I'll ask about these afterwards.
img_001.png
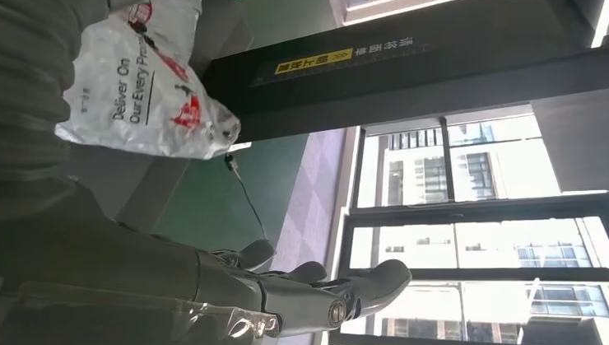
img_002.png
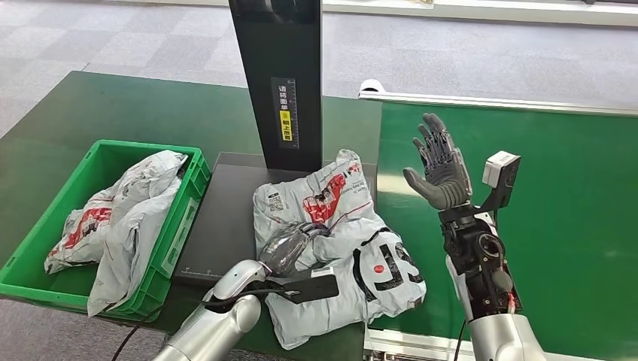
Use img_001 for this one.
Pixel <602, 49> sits 26.8 cm from the camera.
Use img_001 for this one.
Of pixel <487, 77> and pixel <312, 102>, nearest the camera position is pixel <487, 77>.
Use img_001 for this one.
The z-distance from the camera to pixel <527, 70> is 28.8 cm.
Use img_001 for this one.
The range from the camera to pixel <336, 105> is 34.9 cm.
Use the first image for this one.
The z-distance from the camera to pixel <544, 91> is 30.0 cm.
